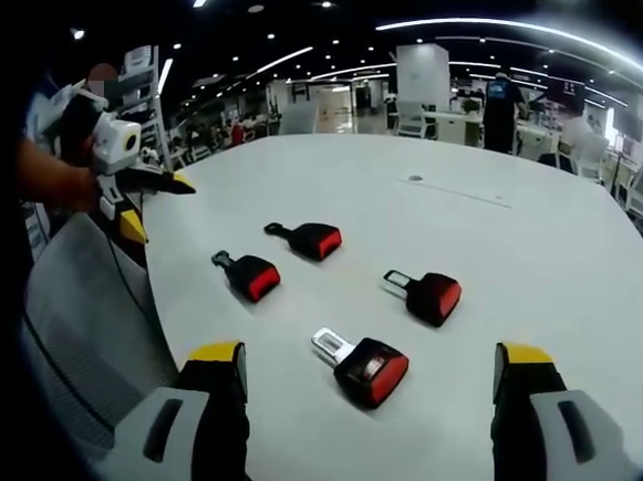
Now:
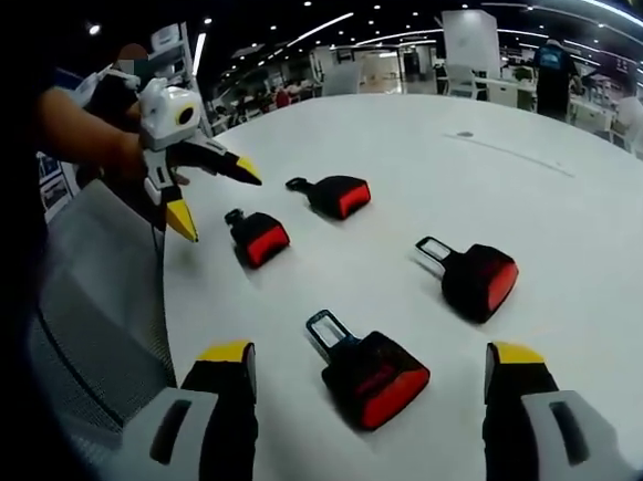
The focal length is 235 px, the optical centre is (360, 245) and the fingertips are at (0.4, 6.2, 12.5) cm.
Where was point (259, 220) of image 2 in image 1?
[251, 262]
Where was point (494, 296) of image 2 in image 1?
[444, 308]
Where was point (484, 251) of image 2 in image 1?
[434, 277]
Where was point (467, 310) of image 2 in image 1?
[427, 318]
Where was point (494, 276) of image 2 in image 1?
[443, 294]
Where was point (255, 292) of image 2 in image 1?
[258, 322]
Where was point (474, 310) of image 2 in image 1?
[431, 318]
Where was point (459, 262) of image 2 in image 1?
[417, 286]
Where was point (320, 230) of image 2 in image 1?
[303, 269]
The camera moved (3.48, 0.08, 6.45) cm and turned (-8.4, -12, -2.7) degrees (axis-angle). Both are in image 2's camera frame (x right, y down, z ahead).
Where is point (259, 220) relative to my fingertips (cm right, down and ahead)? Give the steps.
Match in image 1: (251, 262)
Lens distortion: small
Without the rotation = (251, 262) rotated by (8.4, 12, 2.7) degrees = (306, 224)
Shift in x = 306 - 259 = 47 px
Pixels from centre = 306 - 360 = -54 px
Depth = (focal length * move right - pixels from centre * move ahead) / shift = (235 * 3.48 - (-54) * 6.45) / 47 = (817.8 - (-348.3)) / 47 = 1166.1 / 47 = 24.8 cm
Right of the camera ≈ -11.5 cm
Down from the camera ≈ -2.8 cm
From the fingertips = (right, down, depth) - fingertips = (-11.5, -2.8, 24.8) - (0.4, 6.2, 12.5) = (-11.9, -9.0, 12.3) cm
Is that point where the fingertips would close? no
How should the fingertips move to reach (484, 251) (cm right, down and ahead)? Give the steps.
Match in image 1: (434, 277)
Lens distortion: too large to triangulate
Estimated depth ≈ 16.6 cm
Right of the camera ≈ 9.7 cm
Down from the camera ≈ 0.5 cm
From the fingertips = (right, down, depth) - fingertips = (9.7, 0.5, 16.6) - (0.4, 6.2, 12.5) = (9.3, -5.7, 4.1) cm
Is that point where the fingertips would close? no
